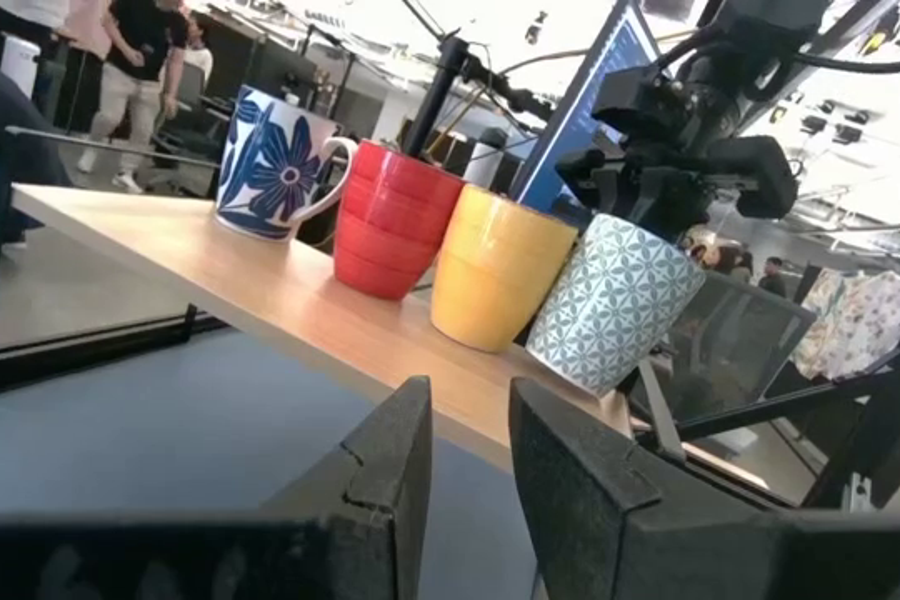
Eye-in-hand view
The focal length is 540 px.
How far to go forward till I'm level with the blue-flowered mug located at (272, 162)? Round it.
About 33cm
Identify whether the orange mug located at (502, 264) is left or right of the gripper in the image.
Right
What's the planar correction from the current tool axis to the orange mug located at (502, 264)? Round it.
Right: 4cm, down: 4cm
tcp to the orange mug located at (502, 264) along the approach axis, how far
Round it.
About 25cm
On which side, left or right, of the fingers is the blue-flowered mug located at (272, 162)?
Left
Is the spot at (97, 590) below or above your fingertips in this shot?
Below
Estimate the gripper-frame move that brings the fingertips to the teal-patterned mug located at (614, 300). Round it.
Right: 11cm, down: 6cm, forward: 22cm
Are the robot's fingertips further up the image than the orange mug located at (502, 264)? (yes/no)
No
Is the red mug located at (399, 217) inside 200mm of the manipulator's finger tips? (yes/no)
No
